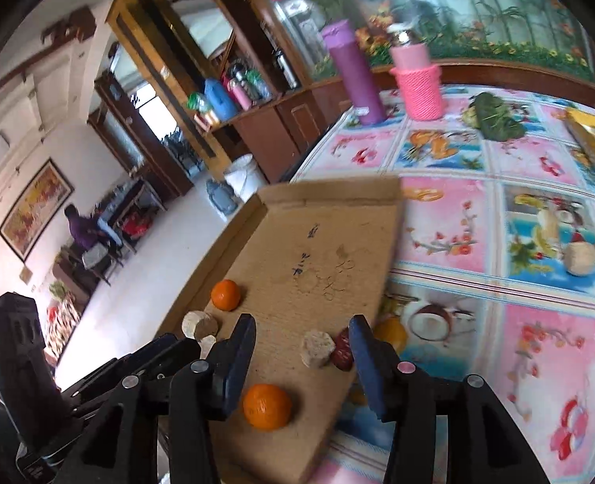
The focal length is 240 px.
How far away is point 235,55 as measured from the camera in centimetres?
148.9

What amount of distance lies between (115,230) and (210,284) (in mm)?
3509

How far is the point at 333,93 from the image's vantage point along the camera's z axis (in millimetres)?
1206

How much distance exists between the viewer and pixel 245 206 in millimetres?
327

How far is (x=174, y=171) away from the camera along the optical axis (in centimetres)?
328.8

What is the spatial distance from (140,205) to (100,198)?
973mm

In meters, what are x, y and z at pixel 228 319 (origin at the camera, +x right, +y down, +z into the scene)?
(-0.073, 0.081, 0.237)

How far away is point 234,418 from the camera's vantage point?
6.21 inches

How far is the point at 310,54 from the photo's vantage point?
3.703 feet

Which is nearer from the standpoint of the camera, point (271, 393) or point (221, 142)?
point (271, 393)

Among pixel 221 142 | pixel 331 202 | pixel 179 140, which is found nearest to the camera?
pixel 331 202

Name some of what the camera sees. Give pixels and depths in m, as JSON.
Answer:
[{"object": "fruit-print tablecloth", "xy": [455, 229], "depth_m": 0.195}]

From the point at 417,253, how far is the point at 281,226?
172 mm

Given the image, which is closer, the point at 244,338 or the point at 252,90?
the point at 244,338

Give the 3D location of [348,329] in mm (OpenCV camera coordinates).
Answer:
(35, 61, 159)

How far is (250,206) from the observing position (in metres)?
0.333

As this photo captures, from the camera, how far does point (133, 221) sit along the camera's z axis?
3305 mm

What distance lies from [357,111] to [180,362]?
1.593 feet
